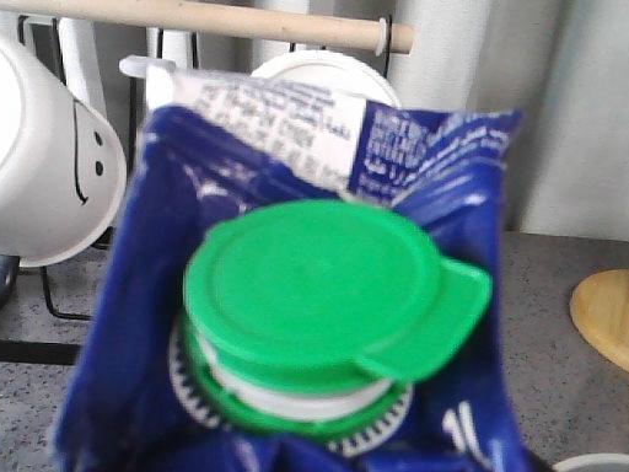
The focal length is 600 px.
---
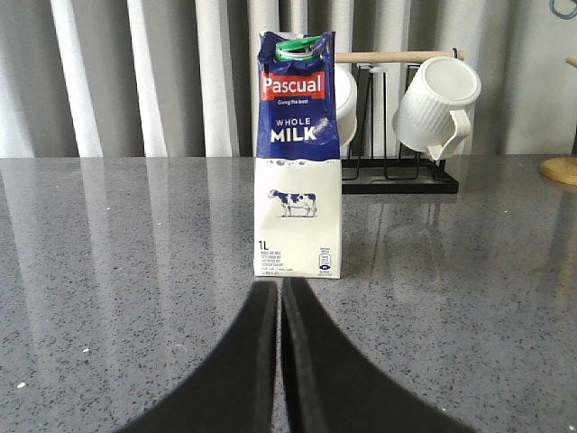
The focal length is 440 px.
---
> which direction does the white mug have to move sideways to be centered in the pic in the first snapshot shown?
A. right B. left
A
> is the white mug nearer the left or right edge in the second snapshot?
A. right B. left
A
